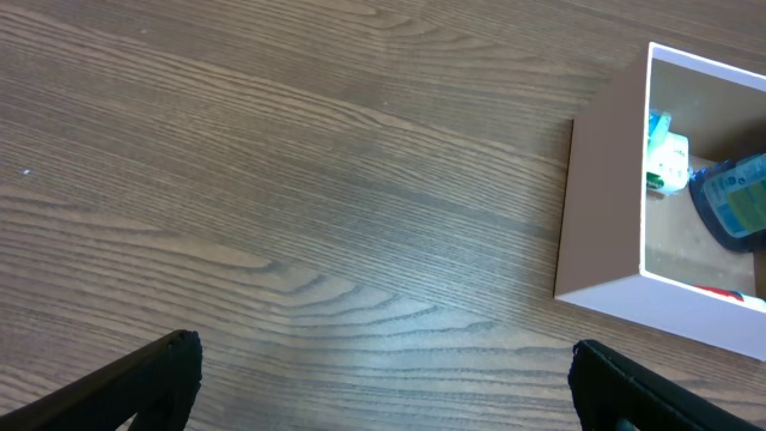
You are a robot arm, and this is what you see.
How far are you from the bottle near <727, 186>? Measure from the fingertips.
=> That's about 38.7 cm.
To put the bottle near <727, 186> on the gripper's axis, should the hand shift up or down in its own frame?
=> It's down in the gripper's frame.
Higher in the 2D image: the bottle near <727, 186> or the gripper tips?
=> In the 2D image, the bottle near <727, 186> appears higher than the gripper tips.
